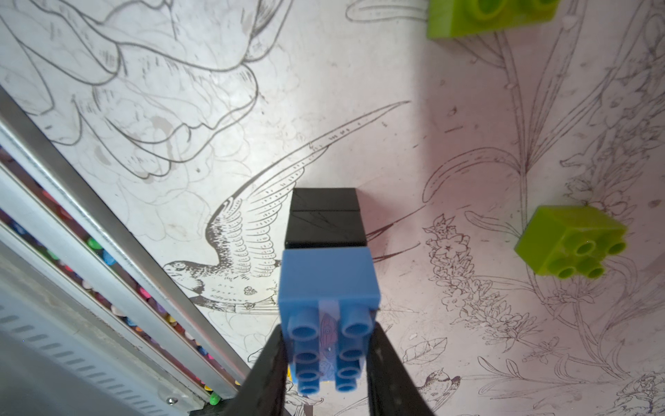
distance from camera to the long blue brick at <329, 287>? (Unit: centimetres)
Approx. 8 cm.

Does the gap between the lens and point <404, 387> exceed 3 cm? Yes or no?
Yes.

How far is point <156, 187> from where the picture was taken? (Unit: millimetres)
Approx. 117 mm.

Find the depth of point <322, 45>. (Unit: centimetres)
Approx. 9 cm.

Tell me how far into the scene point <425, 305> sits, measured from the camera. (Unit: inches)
Approx. 7 in.

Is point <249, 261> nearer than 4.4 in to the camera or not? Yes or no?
No.

